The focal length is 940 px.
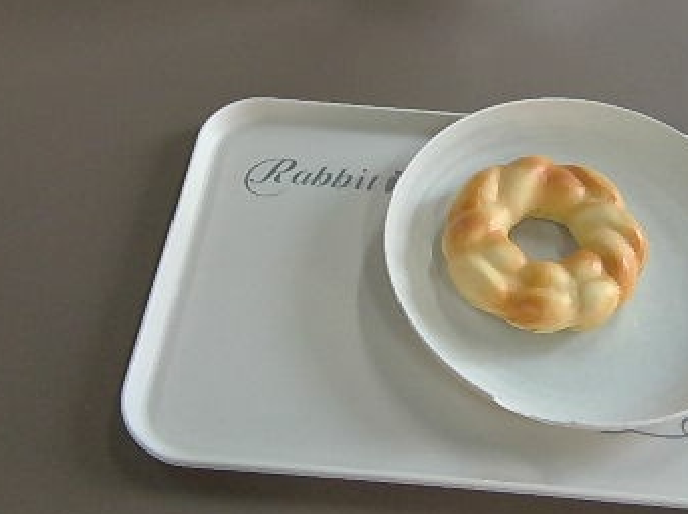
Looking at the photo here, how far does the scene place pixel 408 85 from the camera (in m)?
0.568

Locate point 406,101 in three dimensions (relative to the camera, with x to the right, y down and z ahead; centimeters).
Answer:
(3.8, -9.4, 56.1)

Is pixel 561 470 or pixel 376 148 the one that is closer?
pixel 561 470

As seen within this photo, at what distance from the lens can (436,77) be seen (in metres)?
0.572

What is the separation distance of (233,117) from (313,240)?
0.317ft

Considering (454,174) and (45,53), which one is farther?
(45,53)

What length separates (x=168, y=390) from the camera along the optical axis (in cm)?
45.4

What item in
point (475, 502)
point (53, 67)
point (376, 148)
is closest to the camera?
point (475, 502)

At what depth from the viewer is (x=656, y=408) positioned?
43.0 cm

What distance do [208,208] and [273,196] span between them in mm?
35

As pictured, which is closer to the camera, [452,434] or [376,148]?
[452,434]

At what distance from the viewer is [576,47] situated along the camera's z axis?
0.586m

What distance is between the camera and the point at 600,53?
1.916ft

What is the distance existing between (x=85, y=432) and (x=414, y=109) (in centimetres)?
24.8

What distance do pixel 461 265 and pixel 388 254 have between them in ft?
0.119

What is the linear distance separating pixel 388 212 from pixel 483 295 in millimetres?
65

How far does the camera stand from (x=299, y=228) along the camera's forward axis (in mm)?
507

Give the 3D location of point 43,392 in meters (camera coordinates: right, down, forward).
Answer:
(-0.139, 0.062, 0.456)

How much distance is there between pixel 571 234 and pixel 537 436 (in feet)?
0.374

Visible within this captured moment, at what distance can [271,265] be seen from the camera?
1.618 feet

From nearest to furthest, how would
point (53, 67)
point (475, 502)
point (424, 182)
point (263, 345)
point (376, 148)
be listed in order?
point (475, 502)
point (263, 345)
point (424, 182)
point (376, 148)
point (53, 67)

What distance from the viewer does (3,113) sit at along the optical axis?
0.556 meters

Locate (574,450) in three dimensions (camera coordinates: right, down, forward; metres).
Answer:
(0.106, 0.089, 0.433)
